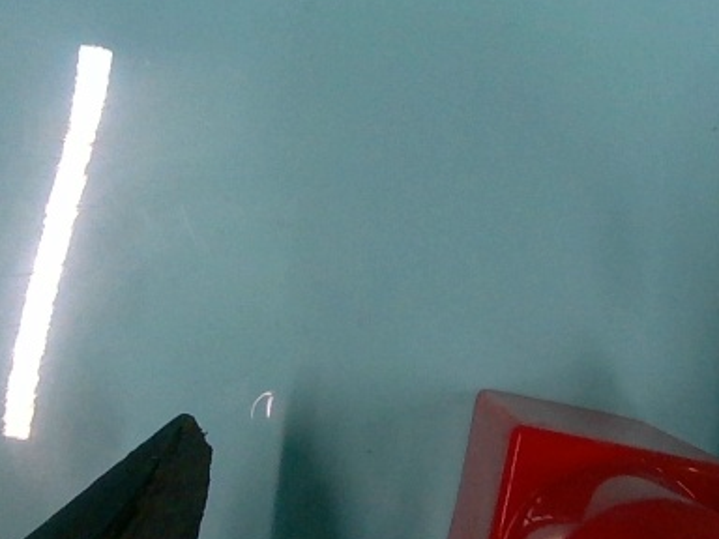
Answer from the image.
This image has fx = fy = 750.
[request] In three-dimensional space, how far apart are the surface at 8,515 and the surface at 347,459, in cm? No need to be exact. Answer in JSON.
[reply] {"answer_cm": 5}
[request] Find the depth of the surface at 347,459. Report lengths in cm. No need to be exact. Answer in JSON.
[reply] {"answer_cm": 12}
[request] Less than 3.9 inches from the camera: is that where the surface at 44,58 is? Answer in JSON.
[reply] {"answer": false}
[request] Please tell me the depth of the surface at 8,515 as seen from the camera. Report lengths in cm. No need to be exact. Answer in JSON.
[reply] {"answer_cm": 13}
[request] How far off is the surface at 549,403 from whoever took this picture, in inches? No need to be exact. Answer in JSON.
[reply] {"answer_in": 5}
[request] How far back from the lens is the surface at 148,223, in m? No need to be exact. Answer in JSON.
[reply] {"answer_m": 0.13}
